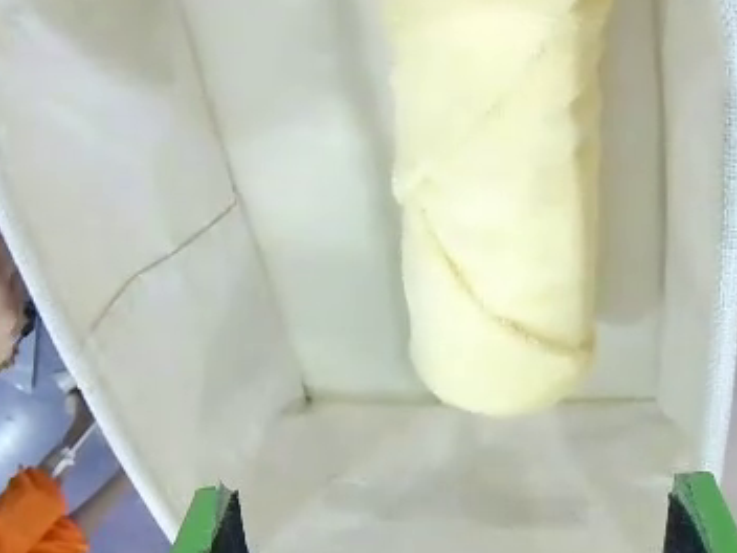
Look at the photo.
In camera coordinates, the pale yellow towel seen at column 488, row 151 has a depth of 0.238 m.
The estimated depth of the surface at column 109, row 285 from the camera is 0.270 m.
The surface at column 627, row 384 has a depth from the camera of 0.371 m.
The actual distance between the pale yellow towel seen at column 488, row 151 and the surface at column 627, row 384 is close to 0.189 m.
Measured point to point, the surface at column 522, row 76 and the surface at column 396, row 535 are 0.219 m apart.
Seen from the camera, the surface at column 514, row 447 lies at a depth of 0.367 m.
